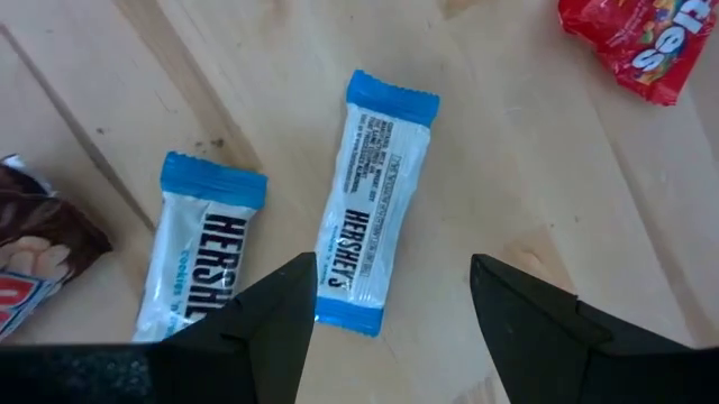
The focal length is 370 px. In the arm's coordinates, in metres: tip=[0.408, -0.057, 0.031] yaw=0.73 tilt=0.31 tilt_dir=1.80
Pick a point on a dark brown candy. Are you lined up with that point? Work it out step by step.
Dark brown candy: pixel (33, 264)
Where the gripper would land: (382, 254)
Gap right in the image: about -0.106 m
Gap up in the image: about 0.003 m
Image right, in the arm's axes = (cos(yaw), sin(yaw)) = (cos(0.73), sin(0.73)) = (0.745, 0.667)
Image up, in the arm's axes = (-sin(yaw), cos(yaw)) = (-0.667, 0.745)
Move = gap right * image right + gap up * image up = -0.106 * (0.745, 0.667) + 0.003 * (-0.667, 0.745) = (-0.081, -0.068) m
Target = tip + move = (0.408, -0.057) + (-0.081, -0.068) = (0.327, -0.125) m
Distance to move = sqrt((-0.081)^2 + (-0.068)^2) = 0.106 m
Lined up (within 0.02 m)? 0.106 >= 0.02, so no
